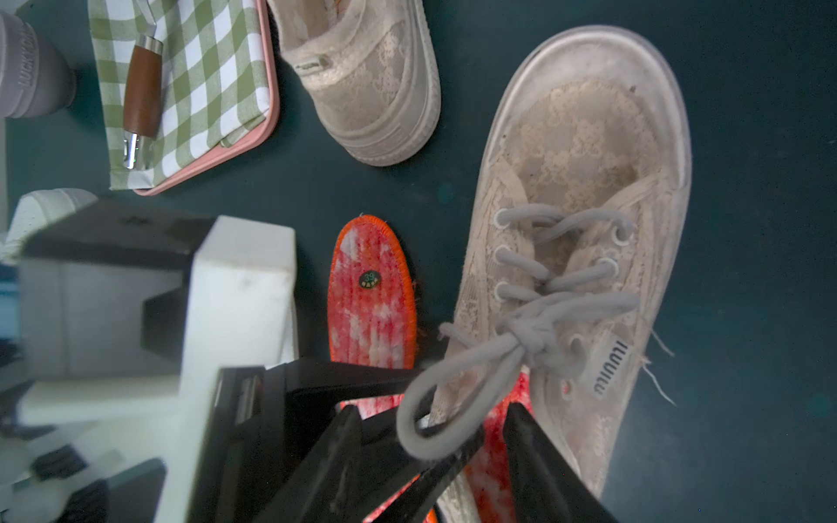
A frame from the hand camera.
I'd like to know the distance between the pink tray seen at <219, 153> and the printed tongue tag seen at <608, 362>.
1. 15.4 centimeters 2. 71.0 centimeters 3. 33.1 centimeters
3
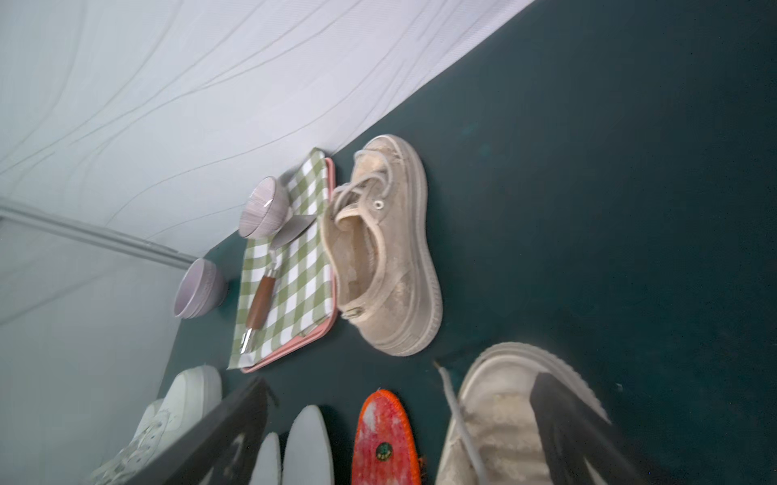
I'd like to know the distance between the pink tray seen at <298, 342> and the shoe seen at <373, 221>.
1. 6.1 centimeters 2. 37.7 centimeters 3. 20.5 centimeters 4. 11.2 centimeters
3
